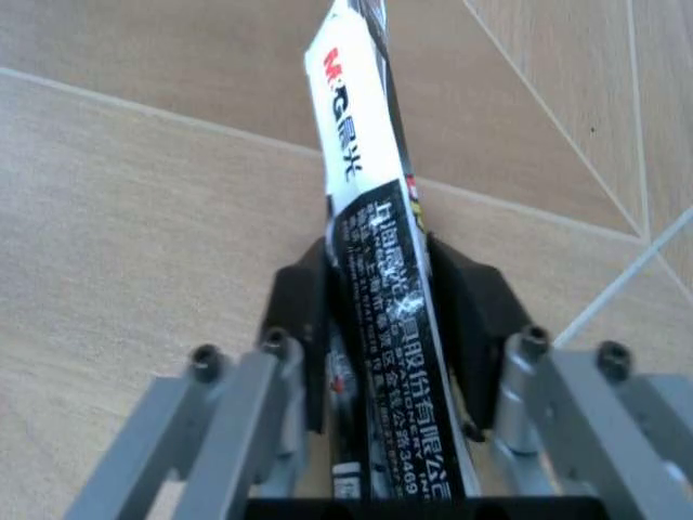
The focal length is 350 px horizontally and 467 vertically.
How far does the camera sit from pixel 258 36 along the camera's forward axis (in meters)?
0.150

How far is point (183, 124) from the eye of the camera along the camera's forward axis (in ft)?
0.458

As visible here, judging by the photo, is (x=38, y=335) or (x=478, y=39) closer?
(x=38, y=335)

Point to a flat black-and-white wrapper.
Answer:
(379,271)

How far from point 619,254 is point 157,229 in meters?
0.171

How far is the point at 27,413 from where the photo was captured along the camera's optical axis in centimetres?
11.3

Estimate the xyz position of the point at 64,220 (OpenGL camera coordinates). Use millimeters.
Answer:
(-106, 12, -130)

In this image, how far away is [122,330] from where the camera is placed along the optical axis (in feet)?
0.393

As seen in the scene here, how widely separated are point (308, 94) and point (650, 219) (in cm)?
13.7

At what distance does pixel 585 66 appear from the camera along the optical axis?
5.72 inches

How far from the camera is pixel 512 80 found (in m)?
0.144

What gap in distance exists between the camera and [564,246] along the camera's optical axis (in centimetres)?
12.6

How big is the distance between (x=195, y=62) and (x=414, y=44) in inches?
3.70

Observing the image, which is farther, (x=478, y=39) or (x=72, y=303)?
(x=478, y=39)

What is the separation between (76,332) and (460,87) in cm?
16.2

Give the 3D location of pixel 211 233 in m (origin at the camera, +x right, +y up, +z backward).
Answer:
(-0.049, 0.008, -0.128)

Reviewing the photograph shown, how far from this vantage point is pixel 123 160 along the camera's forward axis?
136mm
